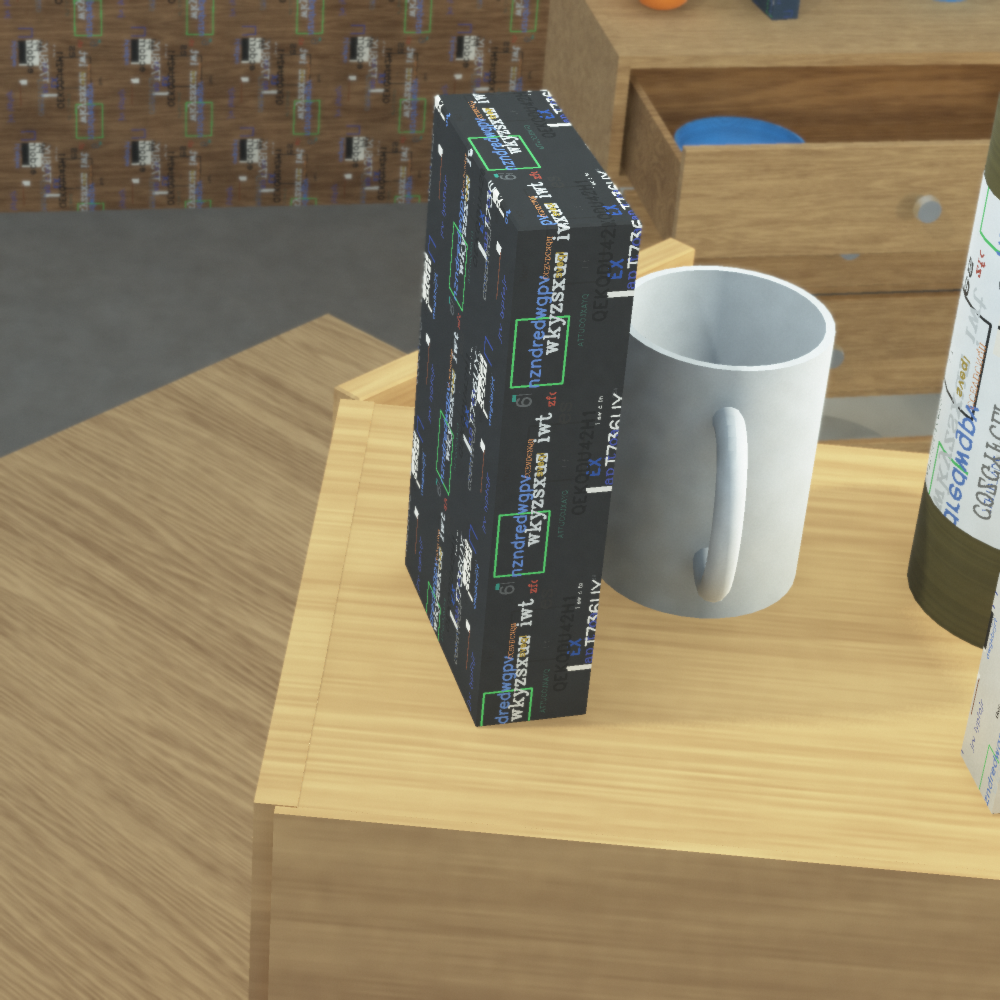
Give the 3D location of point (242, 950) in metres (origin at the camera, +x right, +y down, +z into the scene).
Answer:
(-0.138, 0.242, 1.353)

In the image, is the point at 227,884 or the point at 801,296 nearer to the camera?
the point at 801,296

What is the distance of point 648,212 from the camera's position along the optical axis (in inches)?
100.30

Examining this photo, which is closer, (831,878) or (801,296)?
(831,878)

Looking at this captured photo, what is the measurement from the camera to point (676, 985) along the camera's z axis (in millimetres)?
783

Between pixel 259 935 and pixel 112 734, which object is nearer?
pixel 259 935

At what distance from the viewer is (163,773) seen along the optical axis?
4.835 feet

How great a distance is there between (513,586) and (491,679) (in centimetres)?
3.5

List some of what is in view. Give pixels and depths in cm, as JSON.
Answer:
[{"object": "mug", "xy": [715, 440], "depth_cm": 82.0}]

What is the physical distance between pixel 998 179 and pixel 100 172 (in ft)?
9.754

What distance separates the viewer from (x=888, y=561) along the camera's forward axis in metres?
0.896

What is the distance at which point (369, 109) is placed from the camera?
367.9cm

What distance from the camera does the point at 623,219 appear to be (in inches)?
28.04

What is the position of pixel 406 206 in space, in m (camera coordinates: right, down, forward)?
(-0.139, -0.438, 3.763)

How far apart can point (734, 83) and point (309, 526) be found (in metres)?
1.170

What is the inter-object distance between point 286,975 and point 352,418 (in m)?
0.242

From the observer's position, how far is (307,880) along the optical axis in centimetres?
76.8

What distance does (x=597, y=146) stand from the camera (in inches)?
104.19
